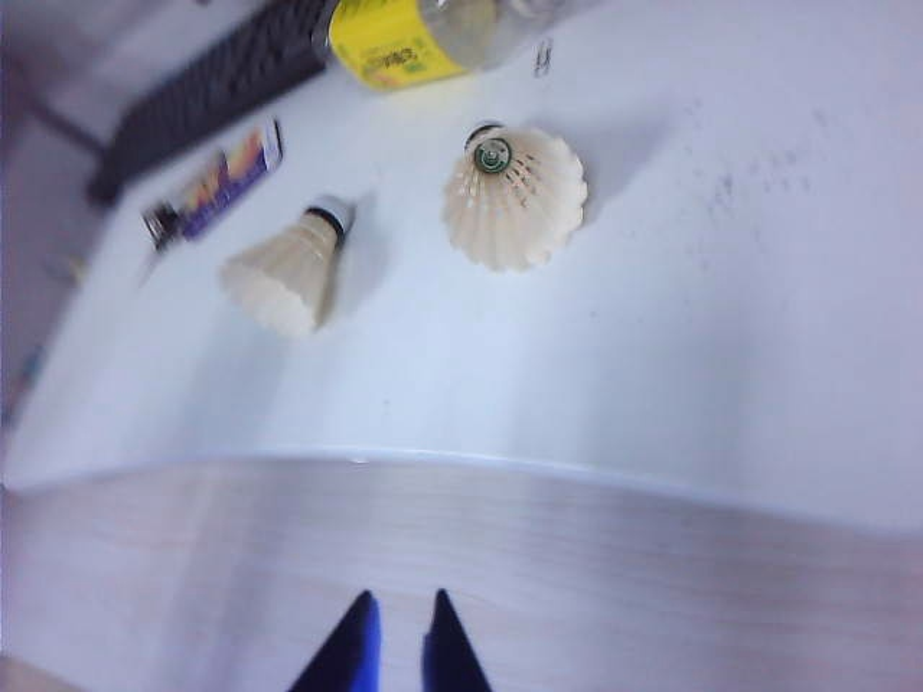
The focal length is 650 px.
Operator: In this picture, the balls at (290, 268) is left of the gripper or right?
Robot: left
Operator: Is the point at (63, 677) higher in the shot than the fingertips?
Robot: no
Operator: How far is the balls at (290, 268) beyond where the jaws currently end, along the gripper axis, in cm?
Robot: 25.9
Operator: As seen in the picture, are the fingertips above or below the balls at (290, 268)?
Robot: below
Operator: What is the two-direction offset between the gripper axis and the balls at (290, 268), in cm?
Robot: 9.3 to the left, 6.9 down
